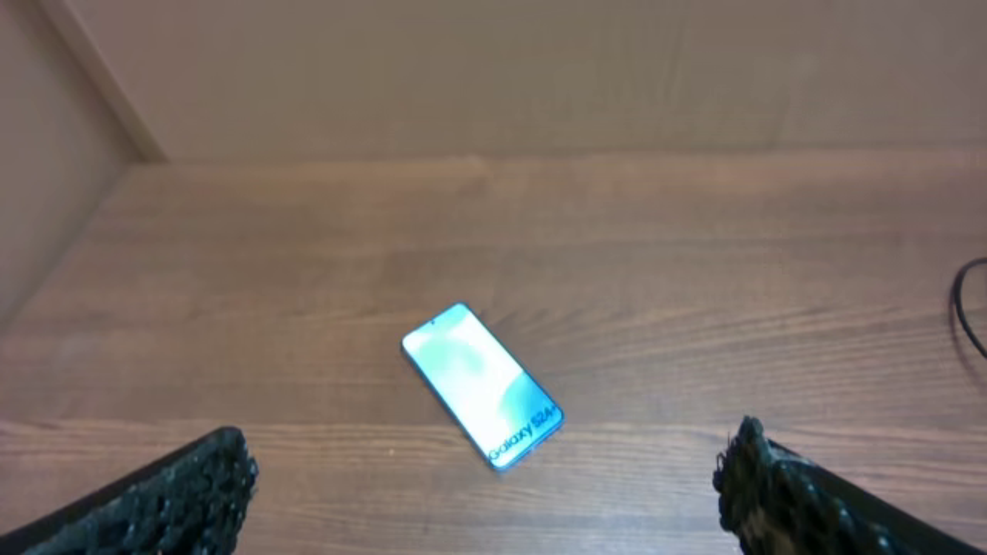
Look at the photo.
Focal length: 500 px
<question>Do I correct left or right to get aligned with the phone at (509, 415)?</question>
<answer>Right</answer>
<question>how far do I still have to push forward to be even with the phone at (509, 415)
Use cm. A rough figure will do.</question>
<answer>26 centimeters</answer>
